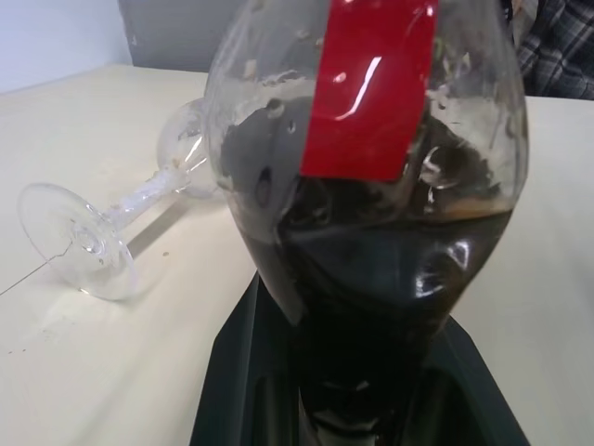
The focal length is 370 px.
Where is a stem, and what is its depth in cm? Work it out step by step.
Pixel: (168, 180)
Opposite edges: (140, 187), (152, 205)
Span in pixels = √((152 - 140)² + (205 - 187)²) = 22 px
Actual span ≈ 1.2 cm
Distance from the camera = focal length × actual span / span in pixels = 370 × 1.2 / 22 = 20.2 cm
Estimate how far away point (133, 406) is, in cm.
14.7
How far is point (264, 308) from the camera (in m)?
0.07
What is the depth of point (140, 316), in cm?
18.5
